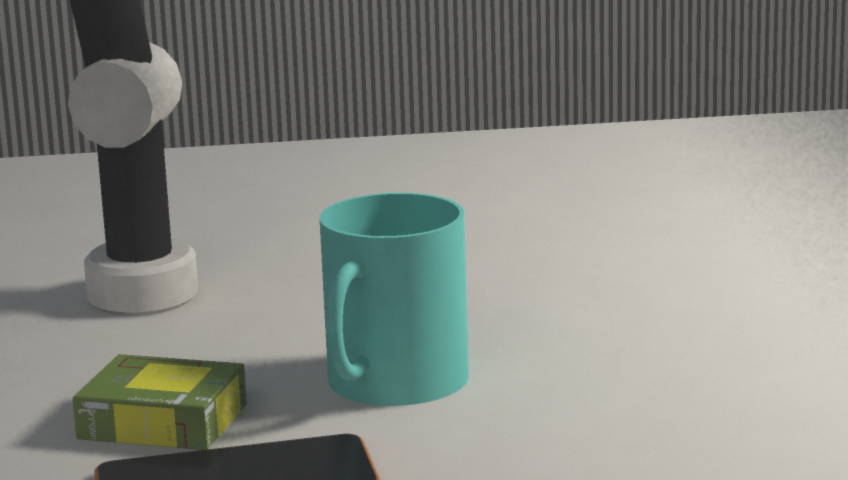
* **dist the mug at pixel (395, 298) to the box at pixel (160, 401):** 6 in
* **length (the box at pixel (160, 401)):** 4 in
